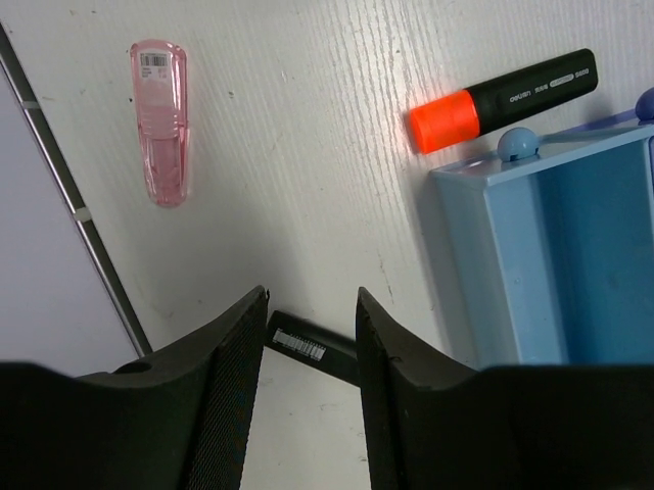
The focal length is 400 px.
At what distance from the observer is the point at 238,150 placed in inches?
8.97

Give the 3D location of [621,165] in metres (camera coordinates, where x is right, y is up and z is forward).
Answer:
(0.136, 0.039, 0.182)

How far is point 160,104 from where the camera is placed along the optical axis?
0.21m

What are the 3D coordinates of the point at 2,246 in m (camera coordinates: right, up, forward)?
(-0.190, 0.003, 0.231)

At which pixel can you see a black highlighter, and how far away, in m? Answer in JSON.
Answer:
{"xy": [308, 347], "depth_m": 0.247}

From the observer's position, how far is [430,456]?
54 millimetres

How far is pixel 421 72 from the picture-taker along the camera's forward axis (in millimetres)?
223

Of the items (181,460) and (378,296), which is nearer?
(181,460)

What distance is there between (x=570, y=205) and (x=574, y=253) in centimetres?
3.1

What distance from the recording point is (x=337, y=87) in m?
0.22

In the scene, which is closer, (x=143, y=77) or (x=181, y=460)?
(x=181, y=460)

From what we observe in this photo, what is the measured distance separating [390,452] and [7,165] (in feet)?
0.84

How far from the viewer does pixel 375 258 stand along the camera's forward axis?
0.25 metres

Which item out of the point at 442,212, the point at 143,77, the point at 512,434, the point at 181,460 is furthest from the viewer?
the point at 442,212

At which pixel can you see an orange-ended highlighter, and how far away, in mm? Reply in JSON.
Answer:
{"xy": [505, 97], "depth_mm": 215}

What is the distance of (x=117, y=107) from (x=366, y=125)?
0.456 feet

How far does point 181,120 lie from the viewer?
21.7 cm

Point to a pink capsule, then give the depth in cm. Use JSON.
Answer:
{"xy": [160, 117], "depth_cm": 21.2}

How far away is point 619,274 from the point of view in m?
0.21

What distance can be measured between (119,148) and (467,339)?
24.4 cm
